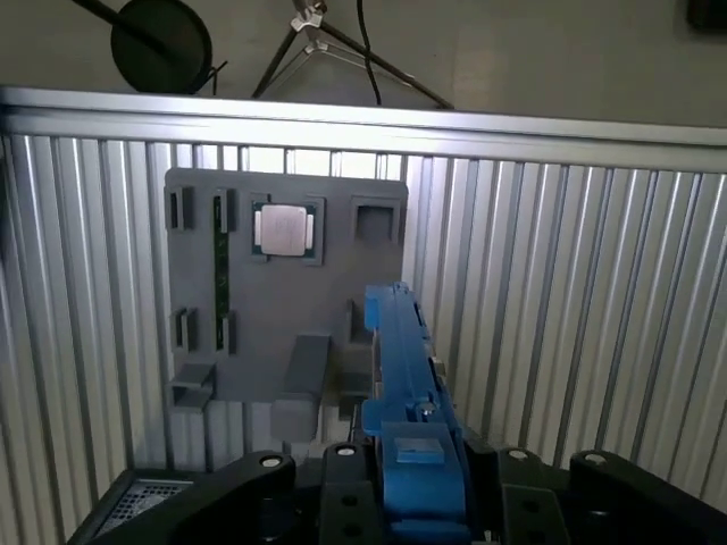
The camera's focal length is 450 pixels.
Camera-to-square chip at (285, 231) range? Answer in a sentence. From the viewpoint of this photo, the square chip at (285, 231) is 15.1 inches away.
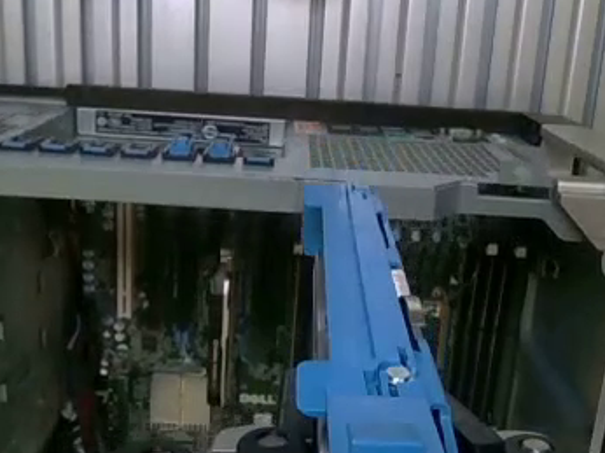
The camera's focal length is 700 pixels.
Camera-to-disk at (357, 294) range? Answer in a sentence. From the viewpoint of this photo, the disk at (357, 294) is 6.9 inches away.
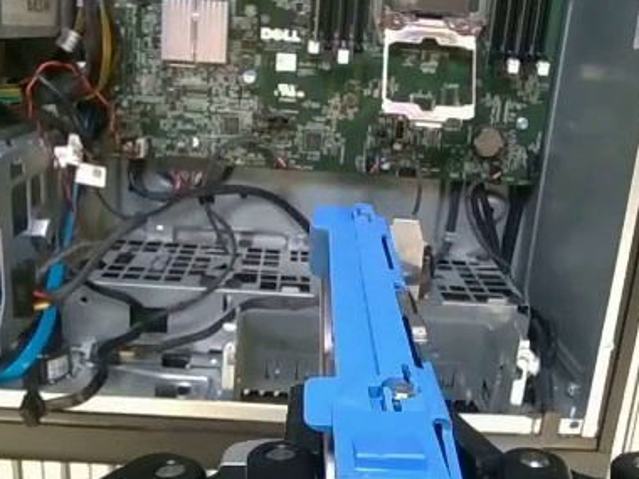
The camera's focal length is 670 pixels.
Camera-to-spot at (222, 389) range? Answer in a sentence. From the viewpoint of this photo, the spot at (222, 389) is 14.7 inches away.
